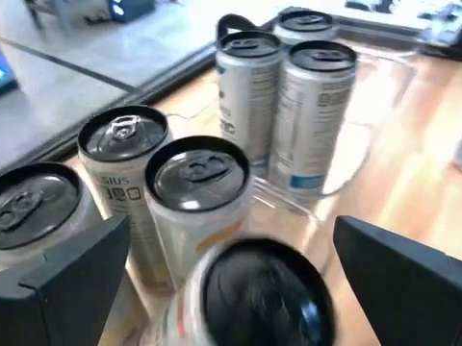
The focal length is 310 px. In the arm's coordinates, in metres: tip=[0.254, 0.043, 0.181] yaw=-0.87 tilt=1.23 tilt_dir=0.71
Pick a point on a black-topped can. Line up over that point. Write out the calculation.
Black-topped can: at (264, 287)
Where the gripper would land: (230, 270)
Offset right in the picture ≈ 0.013 m
Offset up in the picture ≈ -0.005 m
Picture right, in the arm's axes = (cos(yaw), sin(yaw)) = (cos(-0.87), sin(-0.87)) = (0.645, -0.764)
Picture up, in the arm's axes = (-sin(yaw), cos(yaw)) = (0.764, 0.645)
Move = offset right × picture right + offset up × picture up = 0.013 × (0.645, -0.764) + (-0.005) × (0.764, 0.645) = (0.005, -0.013) m
Target = tip + move = (0.254, 0.043) + (0.005, -0.013) = (0.259, 0.030) m
Length of the move = √(0.005² + (-0.013)²) = 0.014 m
Already lined up (within 0.02 m)? 0.014 < 0.02, so yes
